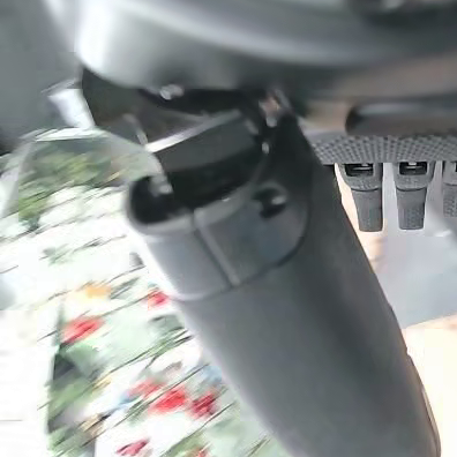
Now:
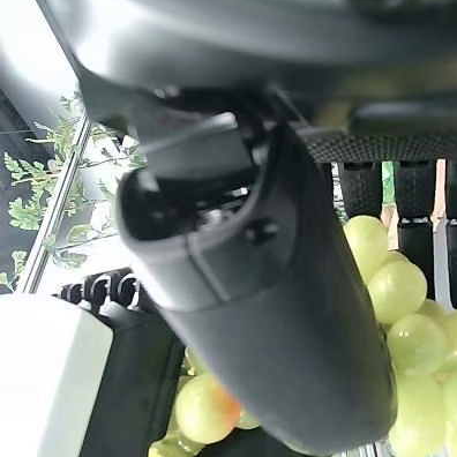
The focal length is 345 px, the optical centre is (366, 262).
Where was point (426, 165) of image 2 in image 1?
on the gripper
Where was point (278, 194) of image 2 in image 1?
on the gripper
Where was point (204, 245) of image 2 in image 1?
moved
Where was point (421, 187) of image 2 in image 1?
on the gripper
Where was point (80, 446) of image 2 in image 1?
out of view
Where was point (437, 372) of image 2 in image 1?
out of view
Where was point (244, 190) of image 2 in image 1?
moved
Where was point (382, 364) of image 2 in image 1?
on the gripper
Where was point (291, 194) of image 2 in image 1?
on the gripper
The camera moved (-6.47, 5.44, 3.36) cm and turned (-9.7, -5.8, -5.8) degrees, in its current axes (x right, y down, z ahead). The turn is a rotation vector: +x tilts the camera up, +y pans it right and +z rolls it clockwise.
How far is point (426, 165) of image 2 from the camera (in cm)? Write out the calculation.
Same point in image 1: it moves with the camera, so can't triangulate
Depth by eye ≈ 14.1 cm
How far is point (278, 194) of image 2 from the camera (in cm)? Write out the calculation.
Same point in image 1: it moves with the camera, so can't triangulate
Depth by eye ≈ 4.9 cm
